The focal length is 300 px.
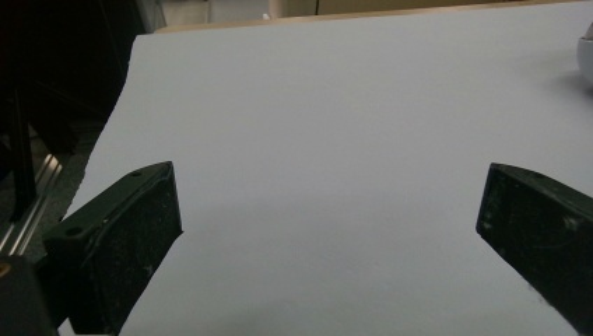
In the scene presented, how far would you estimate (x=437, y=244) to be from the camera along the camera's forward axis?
0.154 m

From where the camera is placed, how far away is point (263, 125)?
0.233m

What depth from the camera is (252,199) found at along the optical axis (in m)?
0.180

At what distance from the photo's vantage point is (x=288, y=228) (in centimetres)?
16.5

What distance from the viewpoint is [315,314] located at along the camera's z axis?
0.433ft

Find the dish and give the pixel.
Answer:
(586,52)

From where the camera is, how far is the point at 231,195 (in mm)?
183

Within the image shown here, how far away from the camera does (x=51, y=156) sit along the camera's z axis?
1266 mm

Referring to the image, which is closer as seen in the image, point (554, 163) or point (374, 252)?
point (374, 252)

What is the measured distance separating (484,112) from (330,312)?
19.9cm

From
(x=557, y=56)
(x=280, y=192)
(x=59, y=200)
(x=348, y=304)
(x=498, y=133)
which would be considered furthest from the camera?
(x=59, y=200)

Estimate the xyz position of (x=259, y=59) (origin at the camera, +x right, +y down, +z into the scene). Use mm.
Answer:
(-39, -113, 316)

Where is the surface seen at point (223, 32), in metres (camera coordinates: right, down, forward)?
(-0.090, -0.166, 0.371)

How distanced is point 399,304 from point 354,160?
0.095 metres

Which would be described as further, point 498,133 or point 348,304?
point 498,133

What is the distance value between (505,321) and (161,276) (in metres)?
0.155

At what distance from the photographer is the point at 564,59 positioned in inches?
11.78
